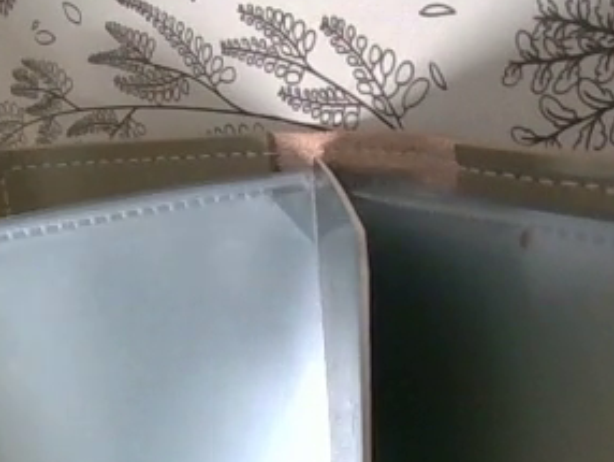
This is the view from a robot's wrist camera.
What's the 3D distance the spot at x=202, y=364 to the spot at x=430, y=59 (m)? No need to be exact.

0.05 m.

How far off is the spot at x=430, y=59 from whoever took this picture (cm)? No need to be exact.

11 cm.

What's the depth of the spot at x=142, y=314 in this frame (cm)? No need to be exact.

11 cm.

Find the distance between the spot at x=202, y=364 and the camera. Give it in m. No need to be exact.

0.11 m.

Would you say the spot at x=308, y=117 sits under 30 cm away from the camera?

Yes.

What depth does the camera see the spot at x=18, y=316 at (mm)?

106 mm.

